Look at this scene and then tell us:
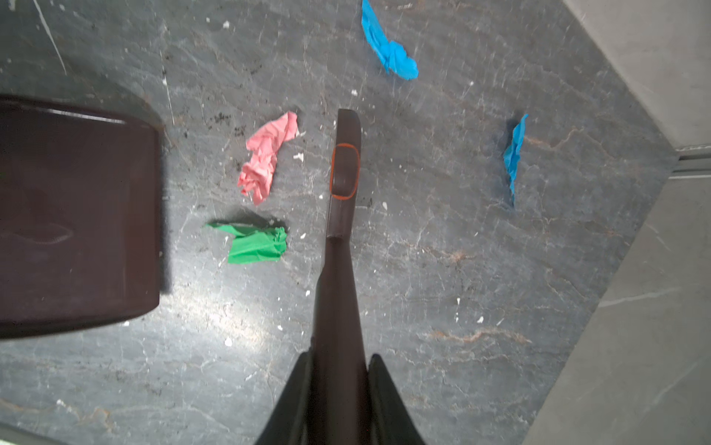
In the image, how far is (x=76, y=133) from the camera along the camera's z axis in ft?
0.73

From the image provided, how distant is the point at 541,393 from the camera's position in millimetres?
382

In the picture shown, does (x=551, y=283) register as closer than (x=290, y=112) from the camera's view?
No

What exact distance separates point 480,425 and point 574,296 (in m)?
0.23

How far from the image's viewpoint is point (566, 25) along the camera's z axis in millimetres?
328

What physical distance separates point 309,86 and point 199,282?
8.84 inches

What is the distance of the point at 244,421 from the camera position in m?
0.28

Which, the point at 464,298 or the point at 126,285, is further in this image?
the point at 464,298

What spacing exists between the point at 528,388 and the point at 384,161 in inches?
15.38

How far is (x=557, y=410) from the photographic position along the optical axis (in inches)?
16.19

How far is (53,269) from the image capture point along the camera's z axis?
0.22 m

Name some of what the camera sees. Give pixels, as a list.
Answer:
- brown brush [343,173]

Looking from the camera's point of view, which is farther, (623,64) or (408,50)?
(623,64)

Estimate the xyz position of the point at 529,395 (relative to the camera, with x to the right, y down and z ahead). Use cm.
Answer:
(29.0, 24.4, 37.7)

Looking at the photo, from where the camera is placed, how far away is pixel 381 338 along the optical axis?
31.1 cm

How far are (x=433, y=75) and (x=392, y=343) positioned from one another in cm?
31.0

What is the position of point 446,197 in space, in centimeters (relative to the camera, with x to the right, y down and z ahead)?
(13.4, -3.1, 31.2)

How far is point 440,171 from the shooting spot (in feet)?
1.01
